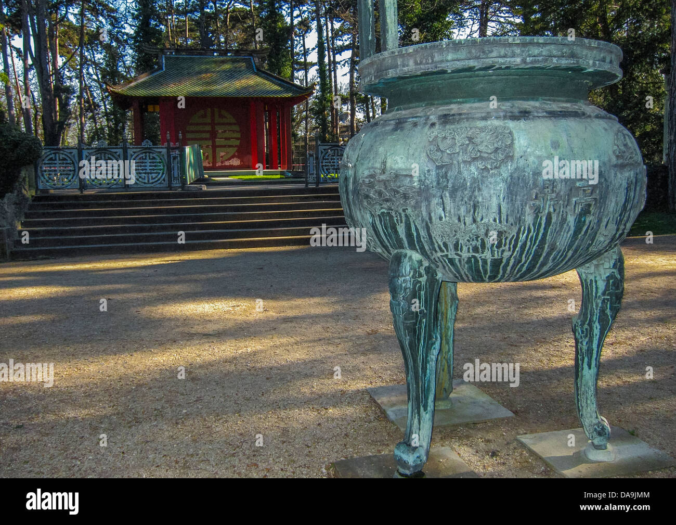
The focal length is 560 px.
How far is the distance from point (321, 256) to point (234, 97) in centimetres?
1368

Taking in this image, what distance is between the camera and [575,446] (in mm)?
2771

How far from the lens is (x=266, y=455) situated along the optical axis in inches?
112

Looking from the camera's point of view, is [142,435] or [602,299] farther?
[142,435]

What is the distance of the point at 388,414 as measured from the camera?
3238mm

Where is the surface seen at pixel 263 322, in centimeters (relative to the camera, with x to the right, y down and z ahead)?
(-74, 59, 557)

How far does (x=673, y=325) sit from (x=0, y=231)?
10.3m

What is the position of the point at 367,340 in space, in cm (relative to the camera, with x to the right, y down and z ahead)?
(26, 68, 491)

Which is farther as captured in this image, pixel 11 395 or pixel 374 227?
pixel 11 395

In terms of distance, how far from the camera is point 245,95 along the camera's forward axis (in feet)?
70.3

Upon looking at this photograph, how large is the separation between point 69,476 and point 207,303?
376 cm

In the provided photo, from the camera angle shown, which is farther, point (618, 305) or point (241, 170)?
point (241, 170)

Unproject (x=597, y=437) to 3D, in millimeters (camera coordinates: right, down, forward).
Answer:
(1209, 817, 2631)

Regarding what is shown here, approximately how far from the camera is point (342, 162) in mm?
2590

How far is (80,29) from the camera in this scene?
3559 centimetres

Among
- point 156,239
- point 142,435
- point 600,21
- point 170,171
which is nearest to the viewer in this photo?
point 142,435

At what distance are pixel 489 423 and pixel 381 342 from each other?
1.77m

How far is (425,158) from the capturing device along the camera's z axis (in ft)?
6.97

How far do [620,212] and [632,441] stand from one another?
1298mm

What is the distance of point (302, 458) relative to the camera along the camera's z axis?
9.24 ft

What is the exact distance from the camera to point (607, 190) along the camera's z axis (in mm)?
2131

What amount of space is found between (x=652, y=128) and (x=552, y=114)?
22.7m

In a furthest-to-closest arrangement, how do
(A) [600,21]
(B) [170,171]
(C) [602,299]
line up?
(A) [600,21] > (B) [170,171] > (C) [602,299]
